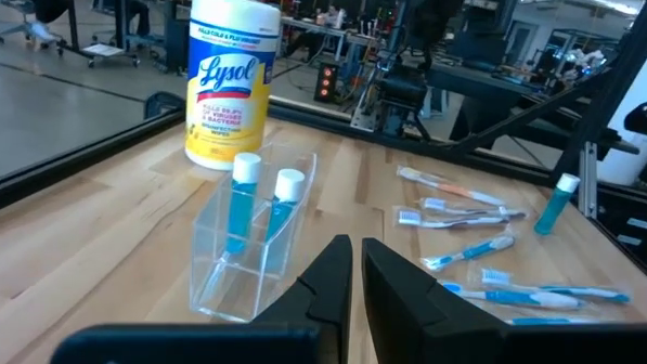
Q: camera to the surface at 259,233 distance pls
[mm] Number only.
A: 381
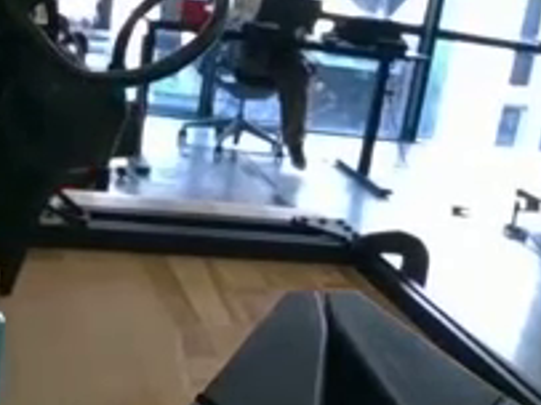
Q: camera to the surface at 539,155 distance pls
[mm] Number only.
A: 5106
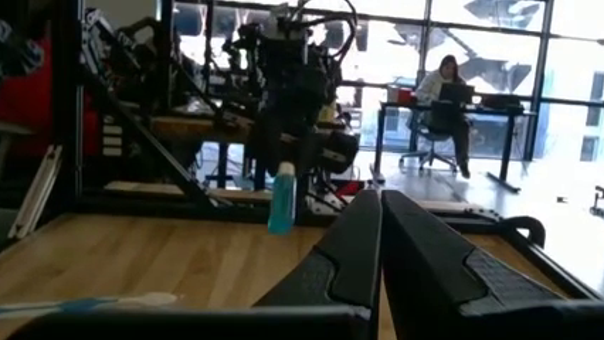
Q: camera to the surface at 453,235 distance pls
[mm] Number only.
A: 78
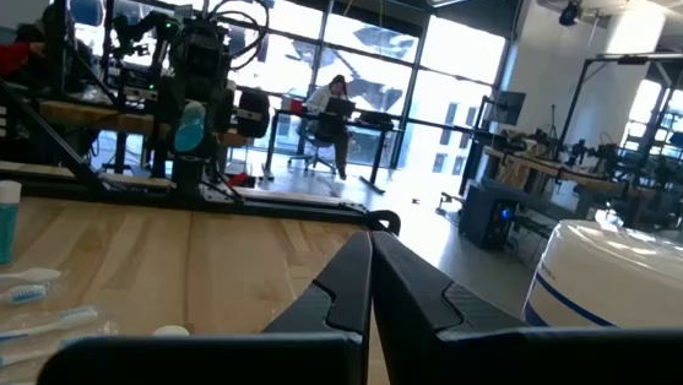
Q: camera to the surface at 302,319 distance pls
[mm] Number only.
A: 62
